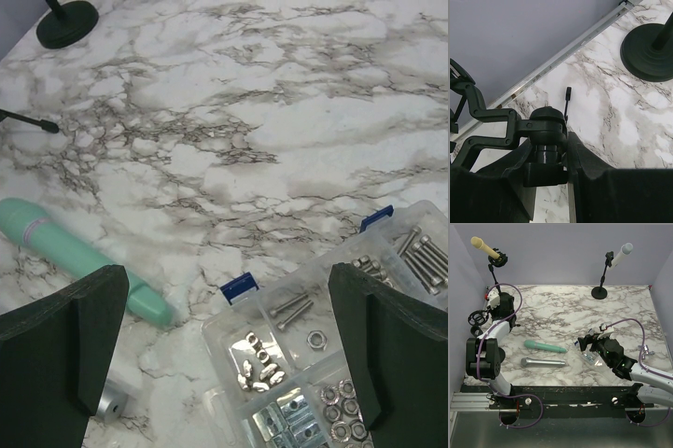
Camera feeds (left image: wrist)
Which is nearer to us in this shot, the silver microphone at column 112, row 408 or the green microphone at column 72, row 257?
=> silver microphone
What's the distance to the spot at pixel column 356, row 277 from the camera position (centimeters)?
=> 11.9
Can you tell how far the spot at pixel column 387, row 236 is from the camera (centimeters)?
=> 29.2
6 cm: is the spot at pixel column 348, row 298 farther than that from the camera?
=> Yes.
